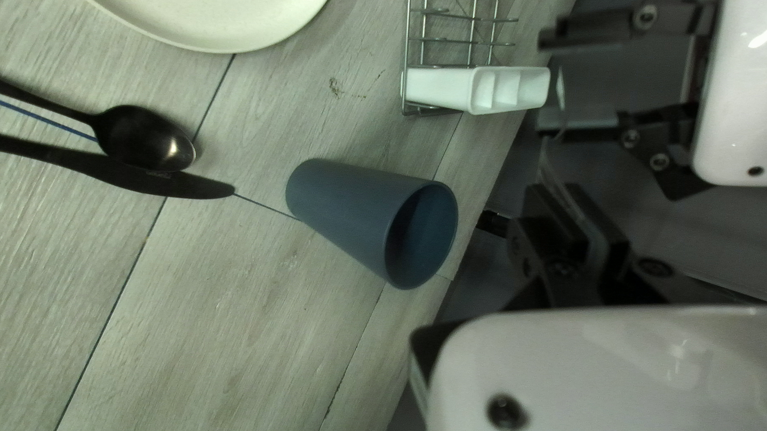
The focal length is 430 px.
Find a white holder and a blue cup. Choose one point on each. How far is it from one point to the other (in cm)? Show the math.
White holder: pixel (479, 89), depth: about 41.0 cm
Blue cup: pixel (351, 207), depth: about 32.2 cm
Difference across the image: about 16.2 cm
Depth difference = 41.0 - 32.2 = 8.8 cm
Straight-line distance = sqrt(difference across the image^2 + depth difference^2) = sqrt(16.2^2 + 8.8^2) = 18.4 cm
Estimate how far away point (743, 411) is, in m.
0.066
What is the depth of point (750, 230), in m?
0.537
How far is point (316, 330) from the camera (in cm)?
49.6
